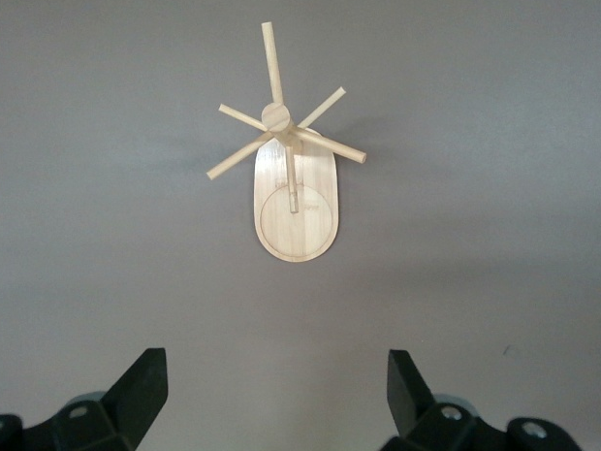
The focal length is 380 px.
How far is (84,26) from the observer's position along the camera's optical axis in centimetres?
60.5

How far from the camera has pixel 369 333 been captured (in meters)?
0.646

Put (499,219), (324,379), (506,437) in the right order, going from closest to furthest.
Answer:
(506,437), (499,219), (324,379)

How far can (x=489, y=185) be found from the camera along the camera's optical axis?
23.93 inches

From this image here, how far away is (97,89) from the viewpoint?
24.27 inches

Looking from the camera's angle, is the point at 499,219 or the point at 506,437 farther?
the point at 499,219

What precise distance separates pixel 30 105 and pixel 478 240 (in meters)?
0.778

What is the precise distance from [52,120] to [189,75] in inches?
9.64

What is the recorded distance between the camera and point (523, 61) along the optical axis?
0.583 meters

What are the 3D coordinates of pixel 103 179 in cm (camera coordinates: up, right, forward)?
(7.7, -33.4, 63.4)

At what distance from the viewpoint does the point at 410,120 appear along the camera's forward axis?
1.975 ft

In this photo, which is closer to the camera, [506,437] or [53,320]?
[506,437]

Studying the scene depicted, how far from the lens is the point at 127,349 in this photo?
2.194ft

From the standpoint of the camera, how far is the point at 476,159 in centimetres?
60.4

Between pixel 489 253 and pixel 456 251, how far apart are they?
0.055 m

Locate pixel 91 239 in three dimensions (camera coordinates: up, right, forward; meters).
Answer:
(-0.024, -0.362, 0.647)

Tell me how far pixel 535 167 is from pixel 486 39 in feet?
0.709

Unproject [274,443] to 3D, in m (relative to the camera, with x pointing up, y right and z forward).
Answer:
(-0.400, -0.047, 0.679)

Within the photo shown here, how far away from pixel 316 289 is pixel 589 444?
1.814 ft

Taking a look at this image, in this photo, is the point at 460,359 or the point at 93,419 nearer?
the point at 93,419

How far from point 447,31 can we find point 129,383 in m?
0.648

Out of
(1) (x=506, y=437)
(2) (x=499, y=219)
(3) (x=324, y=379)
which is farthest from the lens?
(3) (x=324, y=379)

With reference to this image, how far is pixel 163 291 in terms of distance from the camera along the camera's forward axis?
653mm
